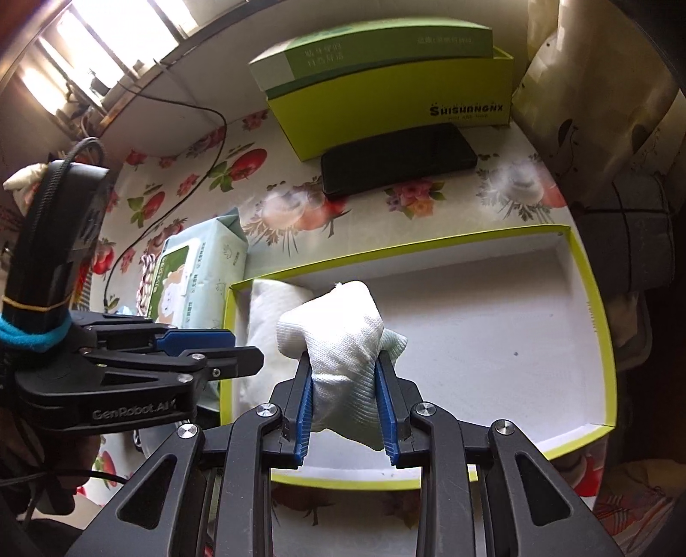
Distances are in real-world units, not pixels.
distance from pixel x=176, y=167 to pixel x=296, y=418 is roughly 582 millimeters
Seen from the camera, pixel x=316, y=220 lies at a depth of 254 millimeters.
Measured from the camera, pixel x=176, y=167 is 437 millimeters away.
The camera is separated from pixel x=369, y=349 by 111 millimeters.
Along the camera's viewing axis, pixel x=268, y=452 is 63 millimeters out.
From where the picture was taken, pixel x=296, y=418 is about 74 millimeters away.
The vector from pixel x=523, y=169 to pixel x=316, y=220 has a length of 226 millimeters.
